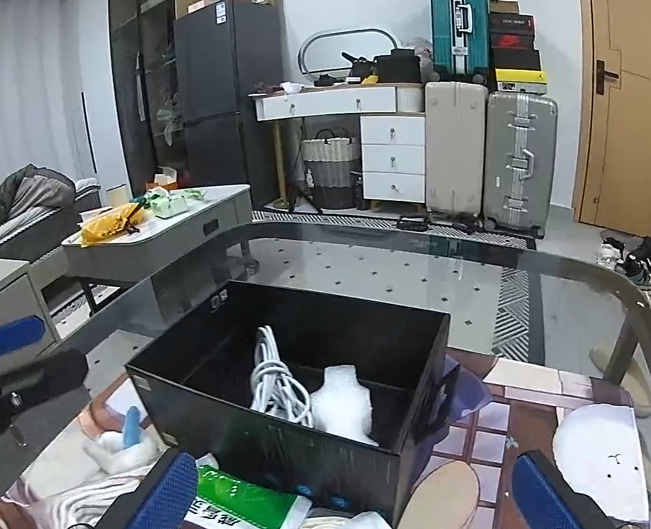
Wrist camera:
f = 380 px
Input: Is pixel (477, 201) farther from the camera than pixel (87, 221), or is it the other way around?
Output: Pixel (477, 201)
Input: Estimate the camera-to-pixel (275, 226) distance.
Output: 694 millimeters
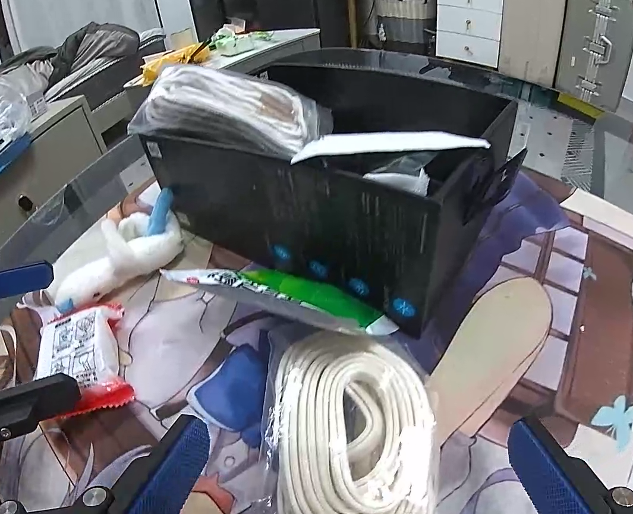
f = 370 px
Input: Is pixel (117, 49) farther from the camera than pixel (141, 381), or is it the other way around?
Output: Pixel (117, 49)
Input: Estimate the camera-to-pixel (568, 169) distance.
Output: 264 millimeters
